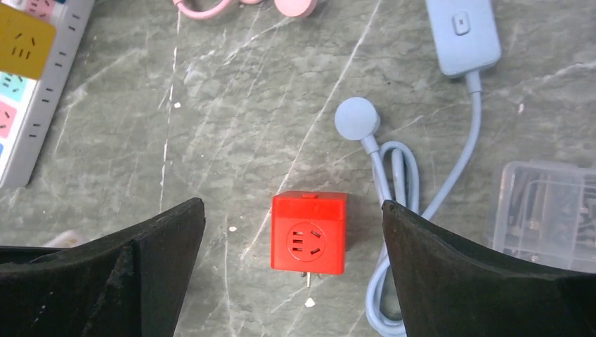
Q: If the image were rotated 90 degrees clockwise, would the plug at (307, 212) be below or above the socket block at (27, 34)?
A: below
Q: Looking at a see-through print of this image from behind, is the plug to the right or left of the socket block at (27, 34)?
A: left
